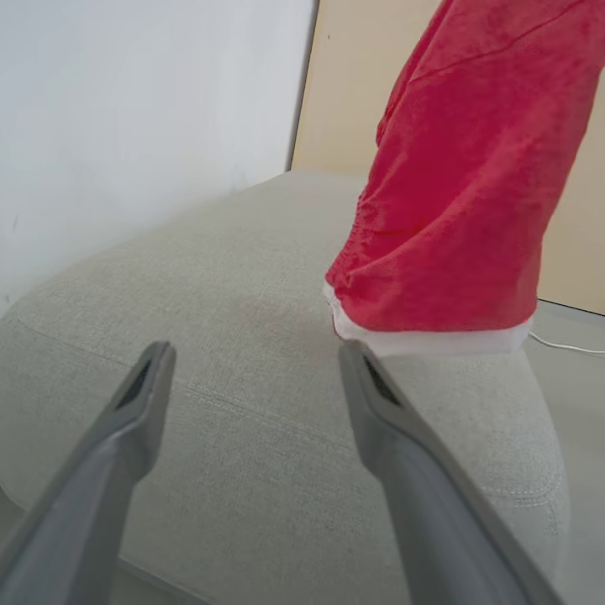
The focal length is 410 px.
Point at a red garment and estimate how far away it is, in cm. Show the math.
Position in the image: (434, 271)
Edge pixels: (379, 125), (563, 185)
Apparent size = √((563 − 379)² + (185 − 125)²) = 194 px
True size ≈ 10.3 cm
Distance = focal length × true size / apparent size = 410 × 10.3 / 194 = 21.8 cm
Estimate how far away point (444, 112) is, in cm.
21.9
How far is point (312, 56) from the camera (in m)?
1.310
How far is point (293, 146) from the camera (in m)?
1.517
